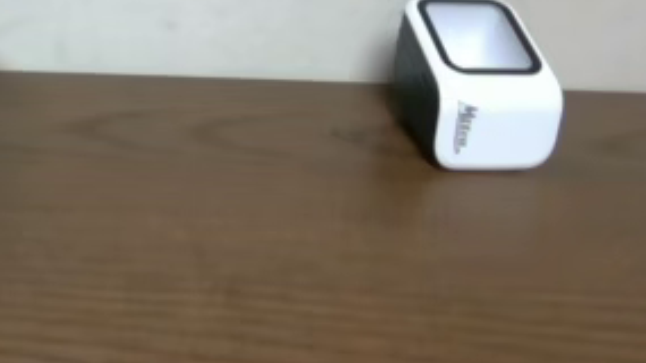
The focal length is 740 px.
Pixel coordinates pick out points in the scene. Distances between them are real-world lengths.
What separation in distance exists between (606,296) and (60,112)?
37.9 centimetres

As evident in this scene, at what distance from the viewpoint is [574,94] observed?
699 millimetres

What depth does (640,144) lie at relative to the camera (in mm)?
619

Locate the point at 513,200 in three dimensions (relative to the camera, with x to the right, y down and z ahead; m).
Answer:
(0.120, 0.013, 0.516)

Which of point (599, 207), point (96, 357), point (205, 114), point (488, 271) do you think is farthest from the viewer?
point (205, 114)

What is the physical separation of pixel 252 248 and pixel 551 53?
0.379 meters

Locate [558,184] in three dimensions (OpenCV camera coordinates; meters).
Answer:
(0.156, 0.002, 0.544)

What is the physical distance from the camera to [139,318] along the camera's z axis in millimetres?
356

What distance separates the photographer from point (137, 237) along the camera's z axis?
41.4 cm

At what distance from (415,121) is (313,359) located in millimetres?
261

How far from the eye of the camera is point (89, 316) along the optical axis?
1.152 ft

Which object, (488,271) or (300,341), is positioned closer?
(300,341)

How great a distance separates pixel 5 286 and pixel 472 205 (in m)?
0.296

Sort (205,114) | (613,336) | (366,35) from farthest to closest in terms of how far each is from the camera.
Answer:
(366,35)
(205,114)
(613,336)

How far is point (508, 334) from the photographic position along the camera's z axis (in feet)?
1.297

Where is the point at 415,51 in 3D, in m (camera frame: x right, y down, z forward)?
(0.063, -0.094, 0.554)

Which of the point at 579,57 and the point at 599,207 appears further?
the point at 579,57

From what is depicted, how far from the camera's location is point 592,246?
1.574ft

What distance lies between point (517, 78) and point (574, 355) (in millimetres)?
208

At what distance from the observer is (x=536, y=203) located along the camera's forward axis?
0.517 meters

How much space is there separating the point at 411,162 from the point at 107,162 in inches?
8.36

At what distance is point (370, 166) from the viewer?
529 millimetres

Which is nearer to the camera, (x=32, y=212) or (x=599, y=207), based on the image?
(x=32, y=212)
